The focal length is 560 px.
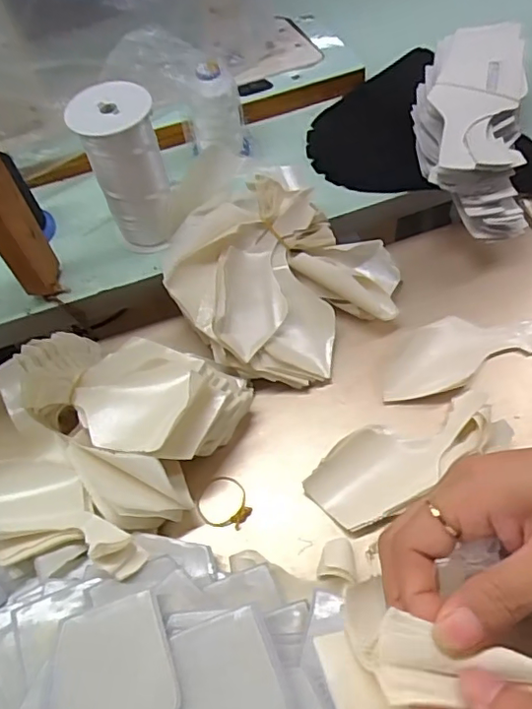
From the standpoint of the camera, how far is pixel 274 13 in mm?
811

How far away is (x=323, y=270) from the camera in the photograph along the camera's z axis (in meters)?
0.57

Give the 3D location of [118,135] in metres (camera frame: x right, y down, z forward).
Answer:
(-0.135, -0.200, 0.515)

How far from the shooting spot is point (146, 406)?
47.2 centimetres

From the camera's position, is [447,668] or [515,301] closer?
[447,668]

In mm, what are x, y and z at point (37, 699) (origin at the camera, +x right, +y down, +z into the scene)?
(-153, 232, 379)

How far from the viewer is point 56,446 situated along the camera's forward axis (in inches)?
20.55

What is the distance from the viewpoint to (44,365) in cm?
52.2

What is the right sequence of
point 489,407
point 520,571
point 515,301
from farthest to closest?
point 515,301 → point 489,407 → point 520,571

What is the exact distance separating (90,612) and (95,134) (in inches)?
15.68

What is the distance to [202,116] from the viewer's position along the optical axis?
63.4 cm

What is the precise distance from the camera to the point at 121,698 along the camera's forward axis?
0.38 meters

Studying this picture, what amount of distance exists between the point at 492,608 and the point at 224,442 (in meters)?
0.34

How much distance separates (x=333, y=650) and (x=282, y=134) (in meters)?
0.62

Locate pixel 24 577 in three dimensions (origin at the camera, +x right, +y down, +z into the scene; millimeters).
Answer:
(-206, 190, 480)

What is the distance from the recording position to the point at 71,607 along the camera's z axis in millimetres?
406

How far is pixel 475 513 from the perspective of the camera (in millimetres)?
217

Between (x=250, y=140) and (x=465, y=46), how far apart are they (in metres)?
0.26

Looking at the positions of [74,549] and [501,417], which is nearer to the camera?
[74,549]

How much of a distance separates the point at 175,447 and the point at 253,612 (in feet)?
0.46

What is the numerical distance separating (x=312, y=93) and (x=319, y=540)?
1.830ft

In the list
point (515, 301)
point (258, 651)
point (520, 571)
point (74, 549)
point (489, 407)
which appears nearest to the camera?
point (520, 571)

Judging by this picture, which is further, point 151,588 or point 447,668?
point 151,588
